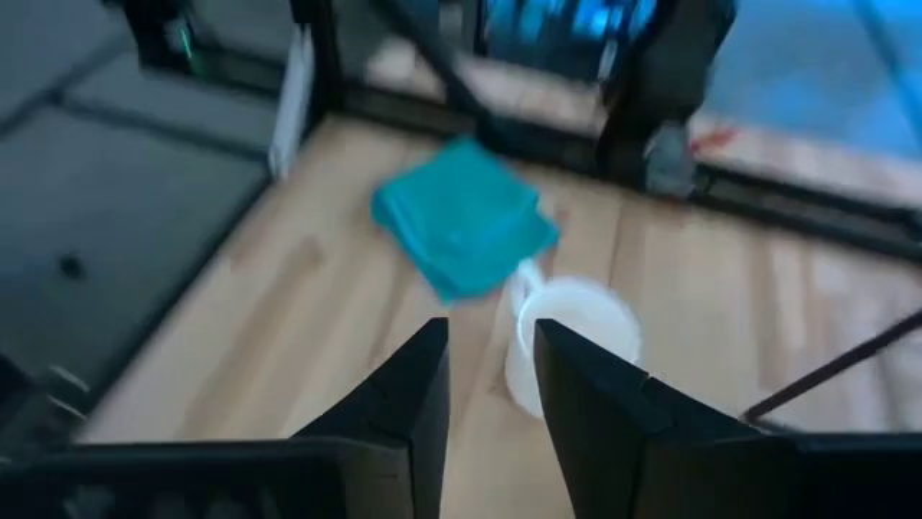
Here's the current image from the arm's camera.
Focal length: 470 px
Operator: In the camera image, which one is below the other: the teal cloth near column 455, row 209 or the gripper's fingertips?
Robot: The gripper's fingertips.
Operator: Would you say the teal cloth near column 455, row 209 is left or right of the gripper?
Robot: Left.
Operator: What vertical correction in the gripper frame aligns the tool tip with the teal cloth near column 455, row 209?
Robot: Down by 6.9cm.
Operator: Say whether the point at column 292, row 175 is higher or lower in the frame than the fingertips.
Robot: Higher.
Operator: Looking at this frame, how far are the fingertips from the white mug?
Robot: 25.4cm.
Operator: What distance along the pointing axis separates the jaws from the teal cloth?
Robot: 38.0cm.
